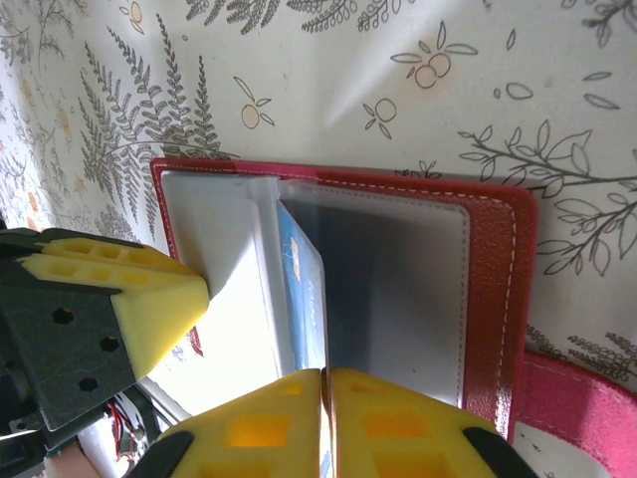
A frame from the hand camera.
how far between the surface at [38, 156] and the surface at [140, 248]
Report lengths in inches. 8.2
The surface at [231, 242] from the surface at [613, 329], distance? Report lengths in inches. 4.5
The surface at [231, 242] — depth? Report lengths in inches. 5.6
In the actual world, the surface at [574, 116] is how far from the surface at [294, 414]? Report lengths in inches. 3.0
